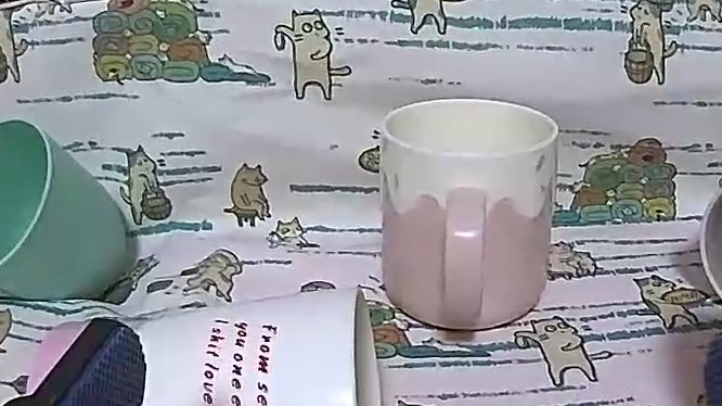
**Question:** Were the photo printed and hung upside down on a wall, which of the pink-and-white mug at (x=467, y=168) or the green cup at (x=46, y=252) would be seen nearer the floor?
**Answer:** the pink-and-white mug

**Question:** Counting pixel rows from the top of the image, which of the pink-and-white mug at (x=467, y=168) or the green cup at (x=46, y=252) has the higher row index?
**Answer:** the green cup

**Question:** Which direction, right or left, is a sideways-moving arm going if it passes over the green cup at (x=46, y=252) before the pink-and-white mug at (x=467, y=168)?
**Answer:** right

**Question:** Which way should I push the pink-and-white mug at (x=467, y=168) to get it closer to the green cup at (x=46, y=252): left or right, from the camera's view?
**Answer:** left

